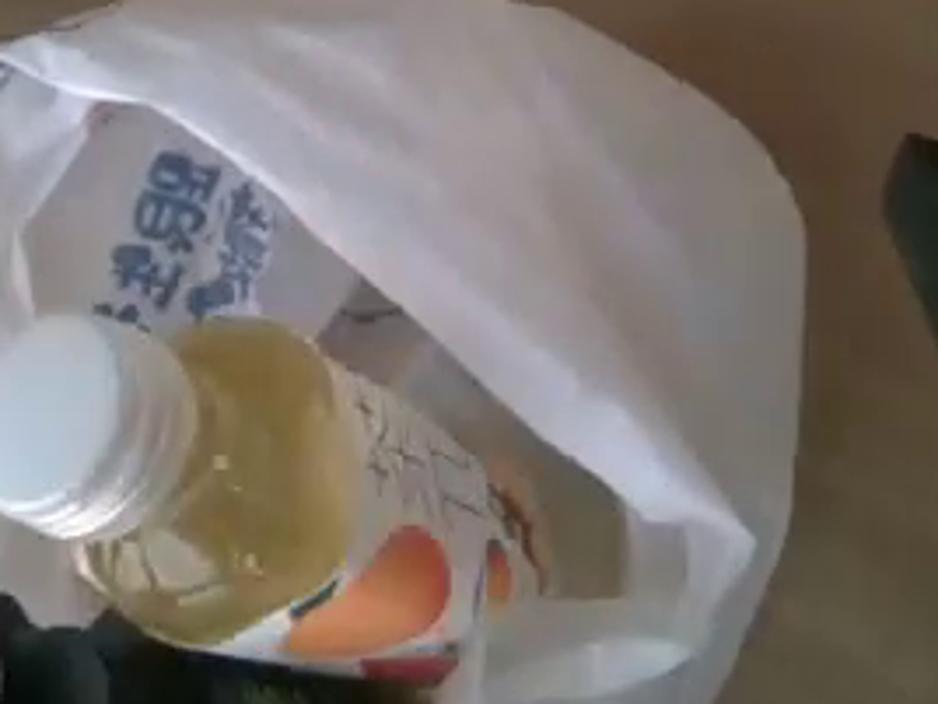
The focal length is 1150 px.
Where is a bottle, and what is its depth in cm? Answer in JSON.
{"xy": [288, 527], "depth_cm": 21.2}
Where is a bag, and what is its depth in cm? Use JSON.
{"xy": [505, 173], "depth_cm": 27.3}
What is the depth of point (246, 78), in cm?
26.8
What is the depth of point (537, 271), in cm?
26.7
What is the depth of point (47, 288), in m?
0.387
